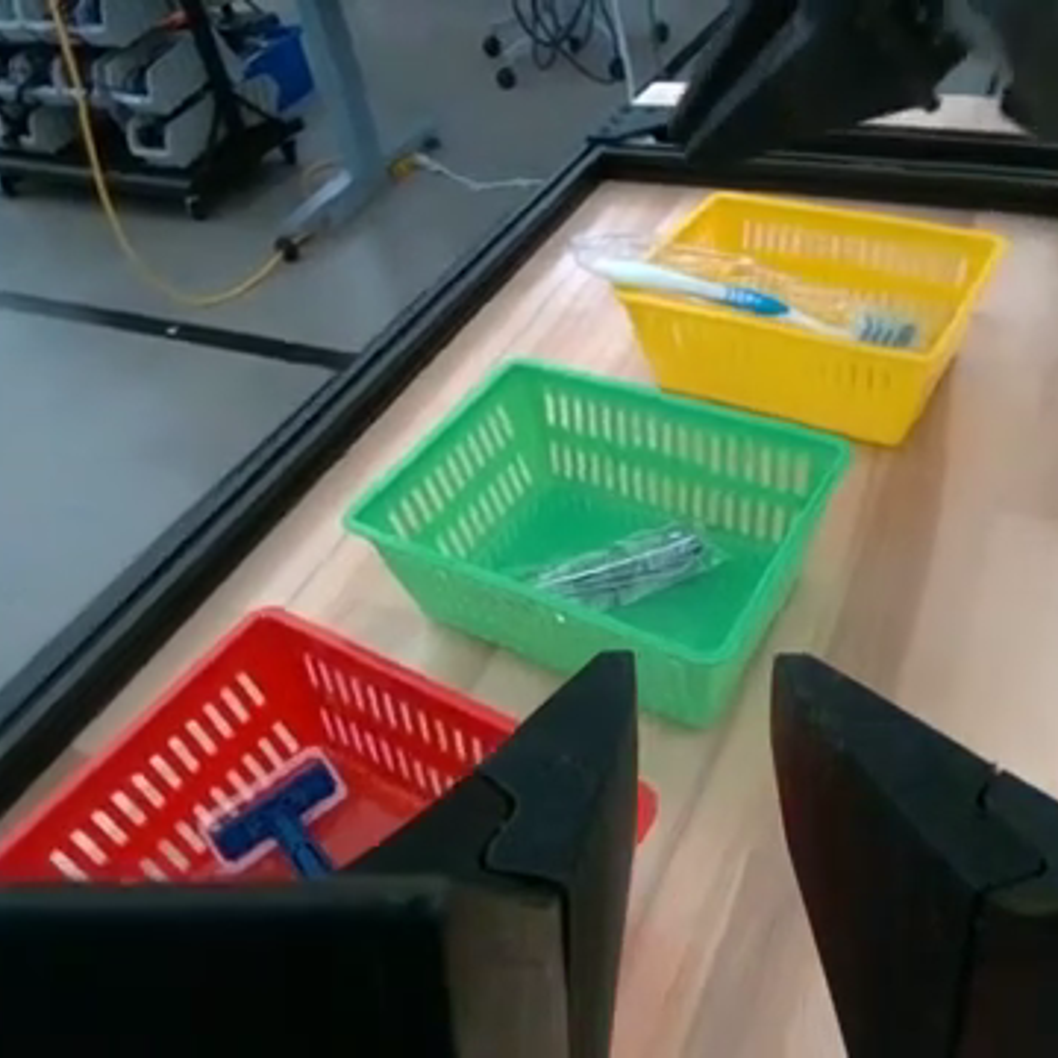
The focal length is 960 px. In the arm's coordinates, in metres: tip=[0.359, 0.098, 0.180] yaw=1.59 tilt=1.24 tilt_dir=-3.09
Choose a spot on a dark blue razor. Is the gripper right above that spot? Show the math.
Dark blue razor: pixel (274, 821)
Going straight down, the gripper lands: below the image
Offset right in the image ≈ -0.134 m
Offset up in the image ≈ 0.102 m
Image right, in the arm's axes = (cos(yaw), sin(yaw)) = (cos(1.59), sin(1.59)) = (-0.019, 1.000)
Image up, in the arm's axes = (-sin(yaw), cos(yaw)) = (-1.000, -0.019)
Move = offset right × image right + offset up × image up = -0.134 × (-0.019, 1.000) + 0.102 × (-1.000, -0.019) = (-0.099, -0.136) m
Goal = tip + move = (0.359, 0.098) + (-0.099, -0.136) = (0.260, -0.038) m
Length of the move = √((-0.099)² + (-0.136)²) = 0.168 m
Lined up (within 0.02 m)? 0.168 ≥ 0.02, so no
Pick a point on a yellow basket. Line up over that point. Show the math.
Yellow basket: pixel (836, 295)
Going straight down, the gripper lands: below the image
Offset right in the image ≈ 0.085 m
Offset up in the image ≈ 0.373 m
Image right, in the arm's axes = (cos(yaw), sin(yaw)) = (cos(1.59), sin(1.59)) = (-0.019, 1.000)
Image up, in the arm's axes = (-sin(yaw), cos(yaw)) = (-1.000, -0.019)
Move = offset right × image right + offset up × image up = 0.085 × (-0.019, 1.000) + 0.373 × (-1.000, -0.019) = (-0.375, 0.078) m
Goal = tip + move = (0.359, 0.098) + (-0.375, 0.078) = (-0.016, 0.176) m
Length of the move = √((-0.375)² + 0.078²) = 0.383 m
Lined up before moving (within 0.02 m)? 0.383 ≥ 0.02, so no
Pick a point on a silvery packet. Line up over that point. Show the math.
Silvery packet: pixel (621, 562)
Going straight down, the gripper lands: below the image
Offset right in the image ≈ -0.024 m
Offset up in the image ≈ 0.205 m
Image right, in the arm's axes = (cos(yaw), sin(yaw)) = (cos(1.59), sin(1.59)) = (-0.019, 1.000)
Image up, in the arm's axes = (-sin(yaw), cos(yaw)) = (-1.000, -0.019)
Move = offset right × image right + offset up × image up = -0.024 × (-0.019, 1.000) + 0.205 × (-1.000, -0.019) = (-0.205, -0.028) m
Goal = tip + move = (0.359, 0.098) + (-0.205, -0.028) = (0.154, 0.070) m
Length of the move = √((-0.205)² + (-0.028)²) = 0.207 m
Lined up before moving (within 0.02 m)? 0.207 ≥ 0.02, so no
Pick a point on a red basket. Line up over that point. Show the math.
Red basket: pixel (233, 780)
Going straight down, the gripper lands: below the image
Offset right in the image ≈ -0.150 m
Offset up in the image ≈ 0.114 m
Image right, in the arm's axes = (cos(yaw), sin(yaw)) = (cos(1.59), sin(1.59)) = (-0.019, 1.000)
Image up, in the arm's axes = (-sin(yaw), cos(yaw)) = (-1.000, -0.019)
Move = offset right × image right + offset up × image up = -0.150 × (-0.019, 1.000) + 0.114 × (-1.000, -0.019) = (-0.111, -0.152) m
Goal = tip + move = (0.359, 0.098) + (-0.111, -0.152) = (0.248, -0.054) m
Length of the move = √((-0.111)² + (-0.152)²) = 0.188 m
Lined up before moving (within 0.02 m)? 0.188 ≥ 0.02, so no
